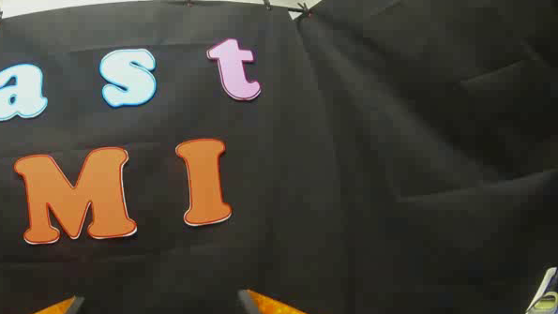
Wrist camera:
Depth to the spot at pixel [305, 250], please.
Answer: Approximately 43.5 in
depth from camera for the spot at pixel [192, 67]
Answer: Approximately 41.6 in
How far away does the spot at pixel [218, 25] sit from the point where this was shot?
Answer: Approximately 46.0 in
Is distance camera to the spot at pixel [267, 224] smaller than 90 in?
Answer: Yes
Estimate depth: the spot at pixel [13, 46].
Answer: Approximately 30.0 in
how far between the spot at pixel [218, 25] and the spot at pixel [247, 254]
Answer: Approximately 40.5 in
